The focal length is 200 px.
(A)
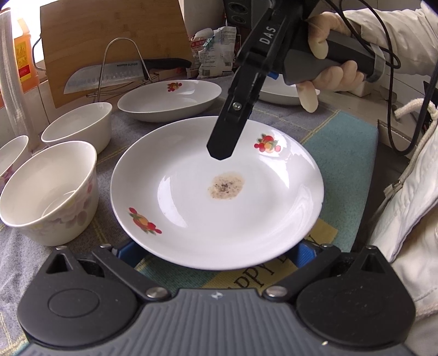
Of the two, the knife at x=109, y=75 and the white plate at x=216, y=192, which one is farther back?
The knife

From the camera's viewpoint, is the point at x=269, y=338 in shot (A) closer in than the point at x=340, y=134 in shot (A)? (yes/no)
Yes

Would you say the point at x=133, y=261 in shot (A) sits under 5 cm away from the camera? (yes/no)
No

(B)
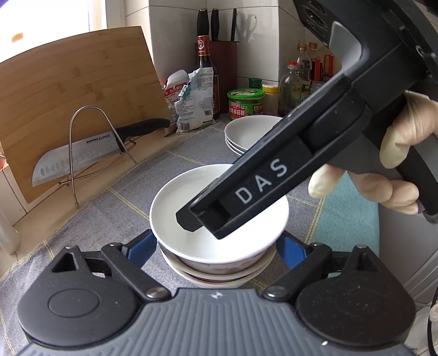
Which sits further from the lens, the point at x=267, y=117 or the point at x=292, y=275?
The point at x=267, y=117

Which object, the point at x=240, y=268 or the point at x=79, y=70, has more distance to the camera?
The point at x=79, y=70

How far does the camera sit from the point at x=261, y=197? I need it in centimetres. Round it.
7 cm

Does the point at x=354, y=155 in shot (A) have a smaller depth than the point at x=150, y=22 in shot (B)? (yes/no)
Yes

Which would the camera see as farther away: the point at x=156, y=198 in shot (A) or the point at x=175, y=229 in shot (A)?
The point at x=156, y=198 in shot (A)

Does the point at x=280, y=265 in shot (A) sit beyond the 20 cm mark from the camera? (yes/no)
No

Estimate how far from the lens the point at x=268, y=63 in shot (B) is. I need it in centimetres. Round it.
53 cm

